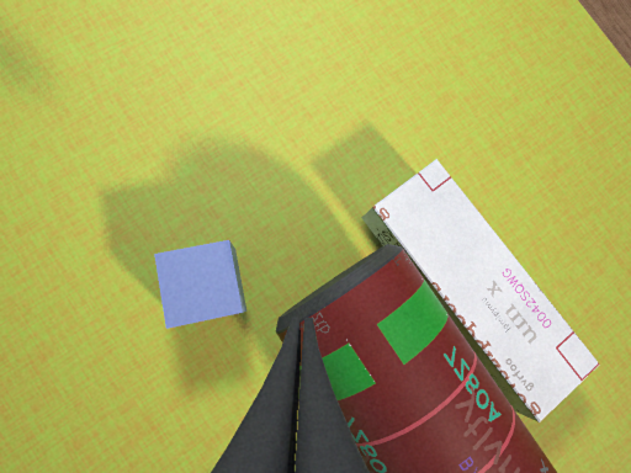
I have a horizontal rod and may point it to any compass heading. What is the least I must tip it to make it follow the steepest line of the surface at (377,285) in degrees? 14 degrees
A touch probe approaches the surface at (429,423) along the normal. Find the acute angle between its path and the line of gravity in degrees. 8 degrees
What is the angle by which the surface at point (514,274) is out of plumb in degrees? 90 degrees
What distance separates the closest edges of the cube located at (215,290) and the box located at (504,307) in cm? 7 cm
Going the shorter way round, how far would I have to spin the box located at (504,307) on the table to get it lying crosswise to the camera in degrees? 53 degrees
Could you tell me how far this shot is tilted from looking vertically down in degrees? 11 degrees
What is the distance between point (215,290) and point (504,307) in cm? 13 cm
